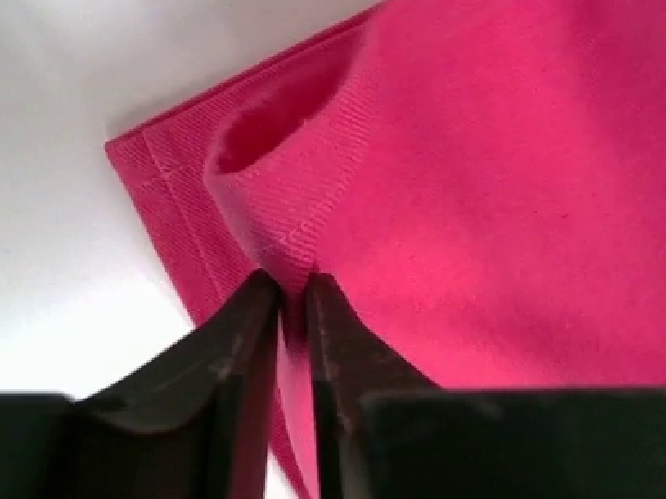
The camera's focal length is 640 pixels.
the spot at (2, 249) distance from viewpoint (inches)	8
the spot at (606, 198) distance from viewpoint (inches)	9
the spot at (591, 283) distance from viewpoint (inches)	9
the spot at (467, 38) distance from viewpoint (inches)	8
